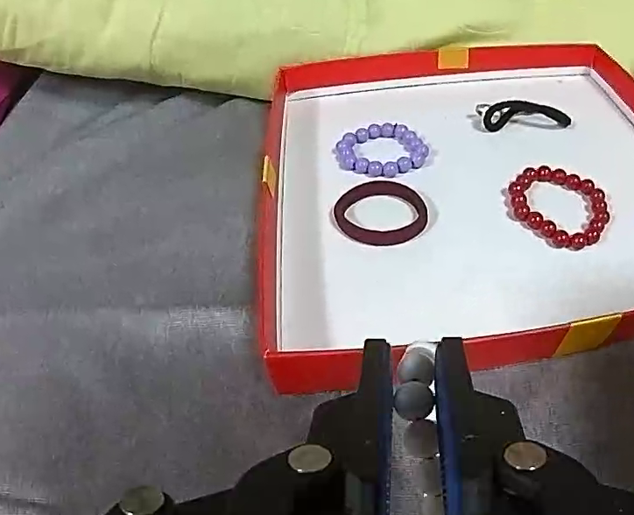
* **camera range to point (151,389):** 24.0 cm.
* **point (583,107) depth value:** 36.0 cm.
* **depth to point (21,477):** 20.8 cm.
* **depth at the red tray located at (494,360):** 21.9 cm.
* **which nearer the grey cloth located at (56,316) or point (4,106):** The grey cloth located at (56,316).
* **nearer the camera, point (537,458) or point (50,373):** Point (537,458).
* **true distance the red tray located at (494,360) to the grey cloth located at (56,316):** 23.0 cm.
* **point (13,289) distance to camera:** 29.4 cm.
